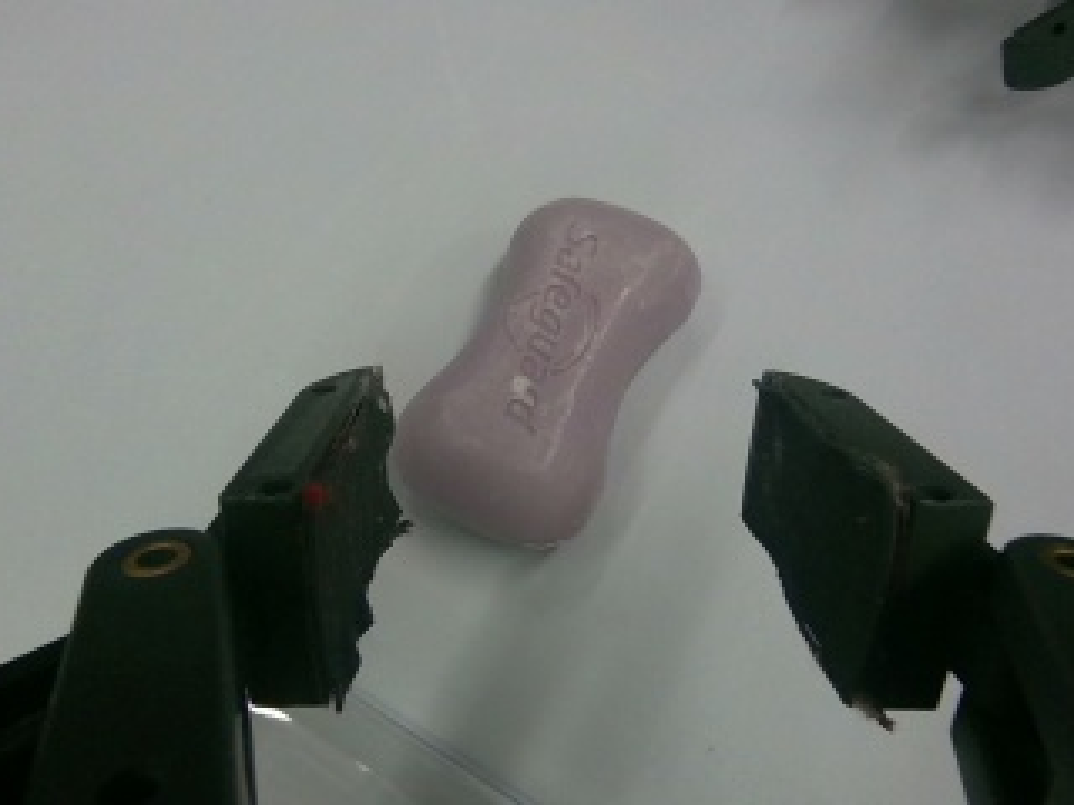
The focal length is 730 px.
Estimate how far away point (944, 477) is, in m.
0.07
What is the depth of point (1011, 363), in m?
0.19
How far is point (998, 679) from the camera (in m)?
0.07
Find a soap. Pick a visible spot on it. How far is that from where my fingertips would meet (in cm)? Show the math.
Where the fingertips would meet: at (565, 451), depth ≈ 11.4 cm
Soap: at (555, 377), depth ≈ 16.7 cm
Forward = object depth - fingertip depth = 16.7 - 11.4 = 5.3 cm
Right of the fingertips ≈ 0.2 cm
Down from the fingertips ≈ -1.3 cm
Total distance = √(forward² + right² + down²) = √(5.3² + 0.2² + (-1.3)²) = 5.5 cm
